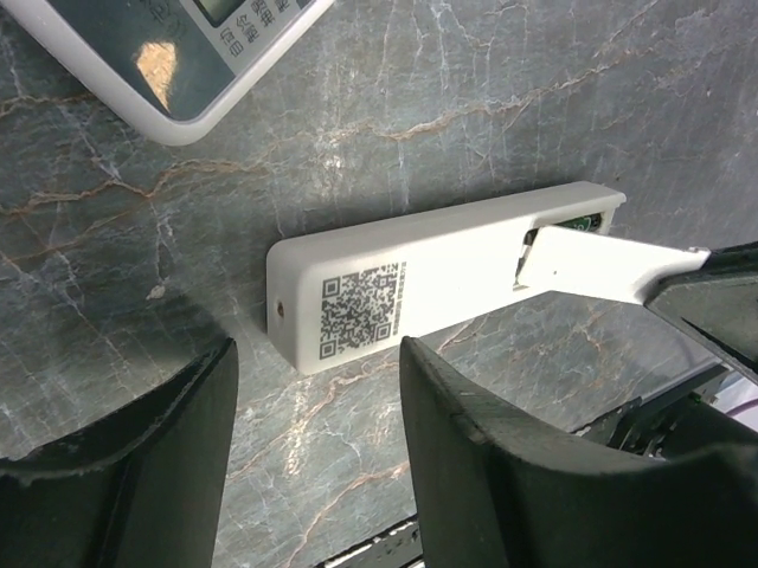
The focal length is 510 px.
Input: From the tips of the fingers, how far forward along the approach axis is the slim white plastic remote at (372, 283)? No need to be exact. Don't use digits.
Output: one centimetre
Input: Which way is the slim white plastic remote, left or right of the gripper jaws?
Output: right
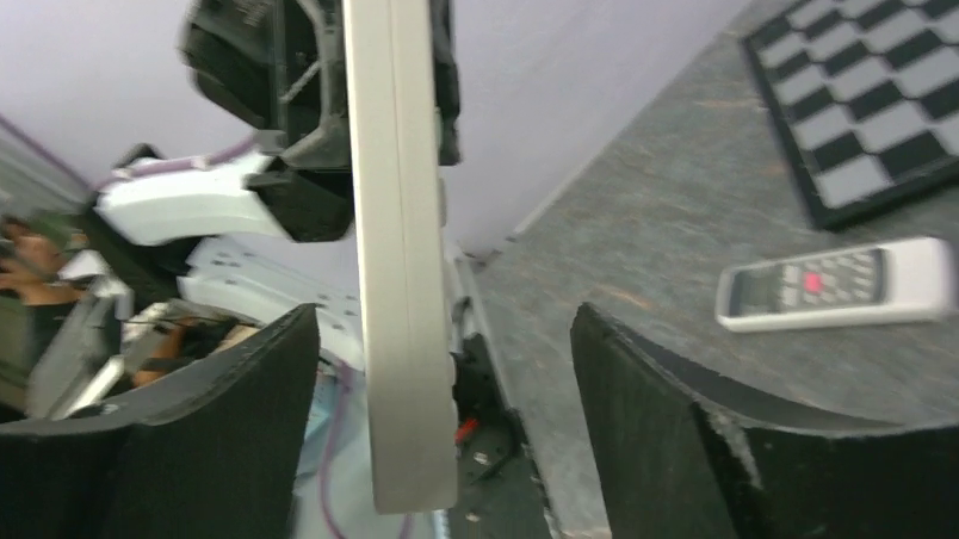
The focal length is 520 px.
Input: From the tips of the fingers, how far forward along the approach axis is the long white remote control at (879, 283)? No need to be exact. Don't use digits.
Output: eleven centimetres
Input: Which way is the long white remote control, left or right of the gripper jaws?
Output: right
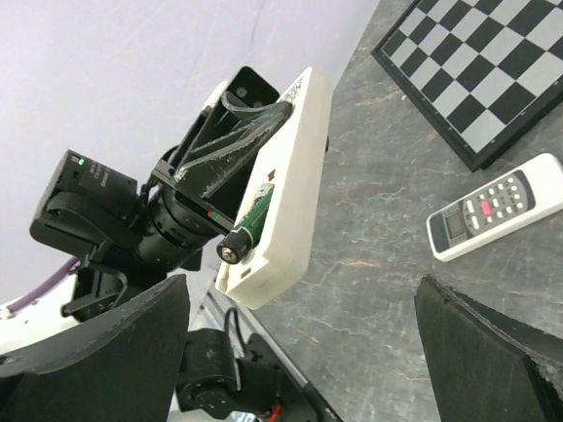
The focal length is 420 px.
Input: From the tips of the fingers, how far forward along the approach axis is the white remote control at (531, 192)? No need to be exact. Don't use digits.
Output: eighteen centimetres
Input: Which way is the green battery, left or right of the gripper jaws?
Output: left
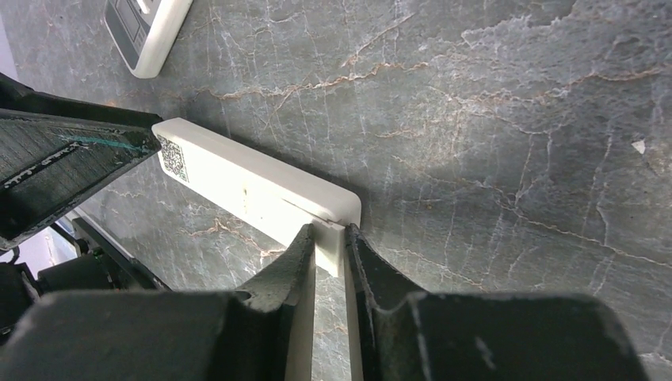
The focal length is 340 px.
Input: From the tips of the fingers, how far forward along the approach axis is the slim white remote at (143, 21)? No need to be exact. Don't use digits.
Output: twelve centimetres
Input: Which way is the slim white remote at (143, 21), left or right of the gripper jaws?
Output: left
